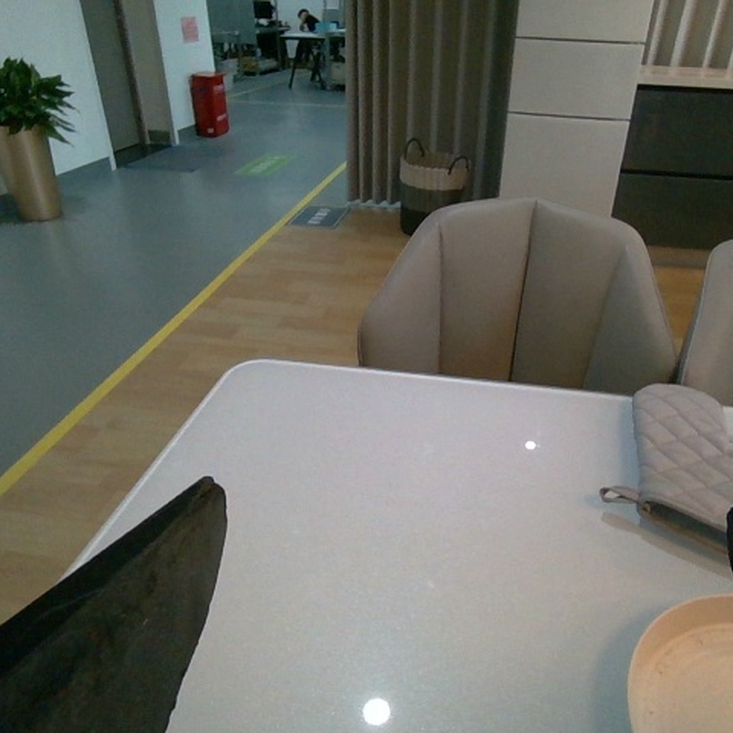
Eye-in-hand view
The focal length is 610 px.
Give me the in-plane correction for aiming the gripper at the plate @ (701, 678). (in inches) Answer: 7.7 in to the right, 13.2 in down.
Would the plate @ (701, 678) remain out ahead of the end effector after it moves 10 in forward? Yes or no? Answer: No.
